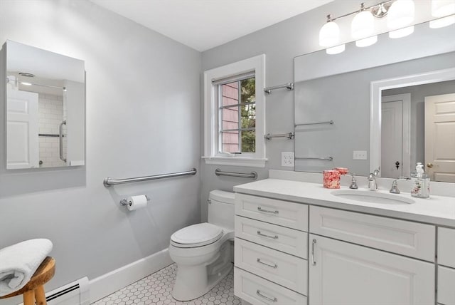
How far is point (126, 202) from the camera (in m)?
1.787
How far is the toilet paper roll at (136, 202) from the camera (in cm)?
177.1
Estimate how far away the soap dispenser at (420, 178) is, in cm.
122.9
